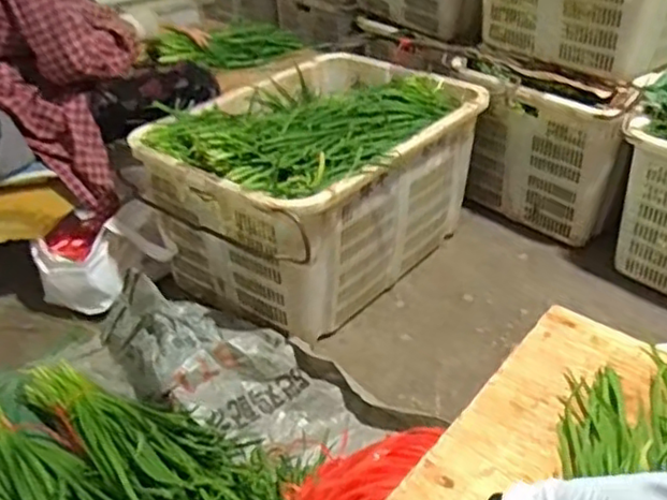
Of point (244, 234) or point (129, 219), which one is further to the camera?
point (129, 219)

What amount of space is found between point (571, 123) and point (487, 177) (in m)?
0.277

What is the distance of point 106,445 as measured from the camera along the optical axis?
108.2 cm

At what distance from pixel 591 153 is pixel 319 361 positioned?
0.735m

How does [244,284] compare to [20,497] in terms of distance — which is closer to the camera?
[20,497]

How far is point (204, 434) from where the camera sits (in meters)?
1.077

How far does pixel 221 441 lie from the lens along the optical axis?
3.509 ft

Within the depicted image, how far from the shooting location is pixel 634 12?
136.1 centimetres

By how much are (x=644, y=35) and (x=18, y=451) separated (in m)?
1.370

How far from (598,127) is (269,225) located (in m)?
0.738

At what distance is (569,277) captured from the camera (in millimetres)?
1584

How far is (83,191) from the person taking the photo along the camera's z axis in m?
1.423

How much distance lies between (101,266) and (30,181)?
0.215 metres

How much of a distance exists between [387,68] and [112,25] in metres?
0.631

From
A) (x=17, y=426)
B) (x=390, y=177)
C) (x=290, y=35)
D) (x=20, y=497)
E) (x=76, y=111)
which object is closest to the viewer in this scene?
(x=20, y=497)

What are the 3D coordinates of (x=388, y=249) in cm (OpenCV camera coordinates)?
(11.2, -0.1, 141.3)

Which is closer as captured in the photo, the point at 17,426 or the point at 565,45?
the point at 17,426

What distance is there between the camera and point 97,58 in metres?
1.426

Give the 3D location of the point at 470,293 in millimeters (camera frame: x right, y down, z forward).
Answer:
(300, 95, 1511)

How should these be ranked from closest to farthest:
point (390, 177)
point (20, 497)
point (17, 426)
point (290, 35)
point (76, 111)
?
point (20, 497), point (17, 426), point (390, 177), point (76, 111), point (290, 35)

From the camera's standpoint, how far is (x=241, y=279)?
1313 mm

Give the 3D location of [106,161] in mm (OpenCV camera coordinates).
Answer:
(-474, -185, 1464)

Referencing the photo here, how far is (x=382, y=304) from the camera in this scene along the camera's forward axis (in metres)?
1.456
